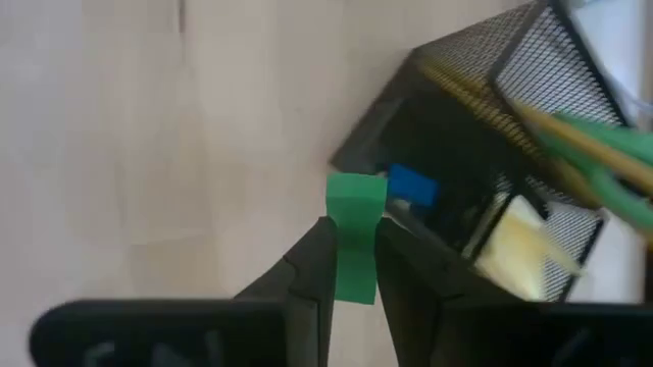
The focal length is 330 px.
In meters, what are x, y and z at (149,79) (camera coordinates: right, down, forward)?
(-0.093, -0.054, 0.174)

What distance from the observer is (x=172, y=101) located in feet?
0.589

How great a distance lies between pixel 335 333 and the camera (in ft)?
0.753

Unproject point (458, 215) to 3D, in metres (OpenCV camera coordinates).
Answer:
(0.094, 0.024, 0.233)

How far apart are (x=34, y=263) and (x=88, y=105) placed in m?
0.082

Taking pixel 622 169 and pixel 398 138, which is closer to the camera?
pixel 622 169

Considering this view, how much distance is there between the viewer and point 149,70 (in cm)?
17.4

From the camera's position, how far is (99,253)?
0.566 feet

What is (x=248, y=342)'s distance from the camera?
3.6 cm

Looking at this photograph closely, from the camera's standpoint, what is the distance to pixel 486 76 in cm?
16.6

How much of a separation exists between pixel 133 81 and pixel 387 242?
0.159 m

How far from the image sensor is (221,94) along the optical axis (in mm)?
189

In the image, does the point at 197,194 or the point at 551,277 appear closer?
the point at 197,194

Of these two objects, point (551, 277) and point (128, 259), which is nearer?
point (128, 259)

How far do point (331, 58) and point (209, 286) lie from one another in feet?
0.519

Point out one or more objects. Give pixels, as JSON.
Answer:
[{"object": "organizer", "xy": [480, 174]}]

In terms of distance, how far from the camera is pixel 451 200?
238 mm

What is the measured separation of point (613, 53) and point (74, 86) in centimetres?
44.0
